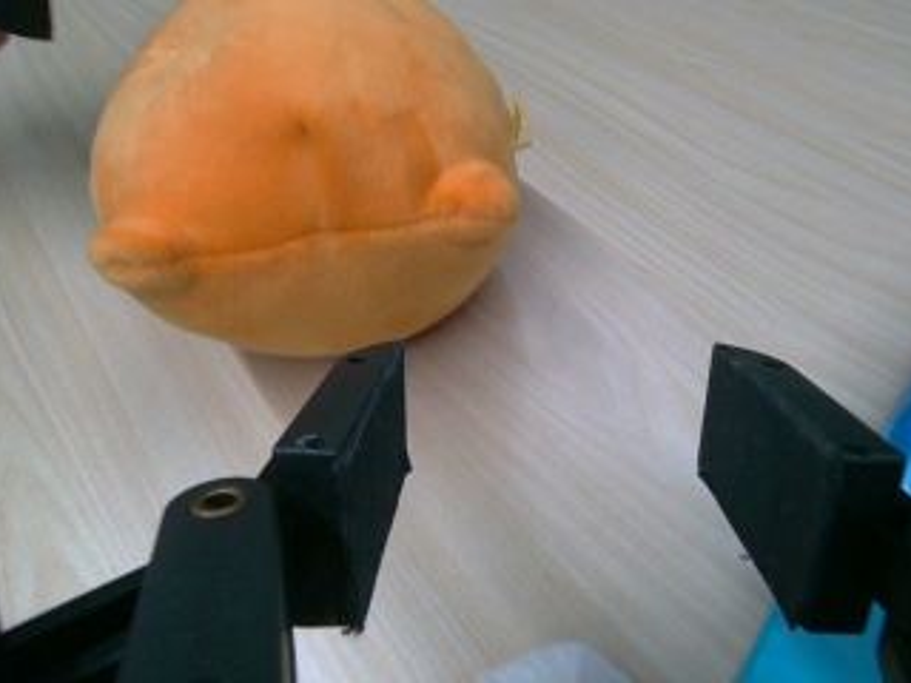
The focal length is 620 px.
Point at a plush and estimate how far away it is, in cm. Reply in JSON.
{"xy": [308, 200], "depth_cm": 15.5}
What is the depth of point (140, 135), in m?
0.154
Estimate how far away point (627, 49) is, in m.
0.344
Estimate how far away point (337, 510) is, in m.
0.069
